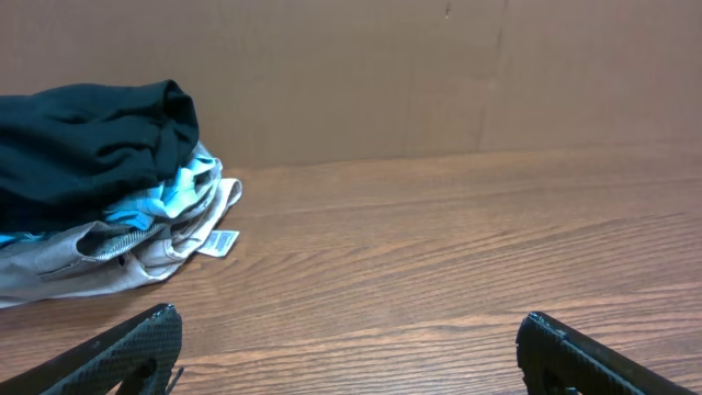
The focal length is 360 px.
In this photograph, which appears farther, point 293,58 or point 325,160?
point 325,160

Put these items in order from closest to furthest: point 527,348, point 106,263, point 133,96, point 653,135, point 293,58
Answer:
point 527,348 < point 106,263 < point 133,96 < point 293,58 < point 653,135

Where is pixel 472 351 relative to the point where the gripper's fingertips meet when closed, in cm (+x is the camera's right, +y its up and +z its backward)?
(10.0, -9.3, -19.6)

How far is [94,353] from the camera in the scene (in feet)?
0.21

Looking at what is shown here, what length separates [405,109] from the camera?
0.60m

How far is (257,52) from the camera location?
0.51 metres

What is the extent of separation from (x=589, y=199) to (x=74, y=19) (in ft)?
2.44

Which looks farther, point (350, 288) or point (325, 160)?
point (325, 160)

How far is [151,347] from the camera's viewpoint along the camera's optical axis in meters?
0.08

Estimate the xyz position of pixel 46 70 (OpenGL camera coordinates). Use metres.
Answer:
(-0.411, 0.171, -0.475)

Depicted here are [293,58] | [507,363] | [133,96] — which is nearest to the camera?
[507,363]

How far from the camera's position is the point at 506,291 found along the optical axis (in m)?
0.35

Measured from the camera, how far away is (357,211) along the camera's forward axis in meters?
0.48

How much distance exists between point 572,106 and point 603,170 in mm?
138

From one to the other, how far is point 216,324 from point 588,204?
0.51 metres

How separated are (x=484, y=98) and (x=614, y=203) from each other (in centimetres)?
26.1

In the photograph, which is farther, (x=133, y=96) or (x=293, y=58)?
(x=293, y=58)

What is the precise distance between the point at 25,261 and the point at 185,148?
0.17 metres

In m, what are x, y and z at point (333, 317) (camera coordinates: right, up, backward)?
(-0.016, -0.108, -0.323)

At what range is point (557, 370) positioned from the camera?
0.08 metres

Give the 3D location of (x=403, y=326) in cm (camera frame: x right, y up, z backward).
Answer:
(4.5, -11.4, -31.5)

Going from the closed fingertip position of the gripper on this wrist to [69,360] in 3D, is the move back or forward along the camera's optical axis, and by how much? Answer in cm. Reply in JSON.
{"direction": "back", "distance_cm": 3.2}

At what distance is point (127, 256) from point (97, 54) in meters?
0.32

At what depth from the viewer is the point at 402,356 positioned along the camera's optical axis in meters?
0.29

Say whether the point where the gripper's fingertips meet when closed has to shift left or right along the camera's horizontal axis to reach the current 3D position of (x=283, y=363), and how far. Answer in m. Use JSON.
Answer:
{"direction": "left", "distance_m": 0.053}

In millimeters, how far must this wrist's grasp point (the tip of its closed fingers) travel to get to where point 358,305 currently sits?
250

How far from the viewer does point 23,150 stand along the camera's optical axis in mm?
259
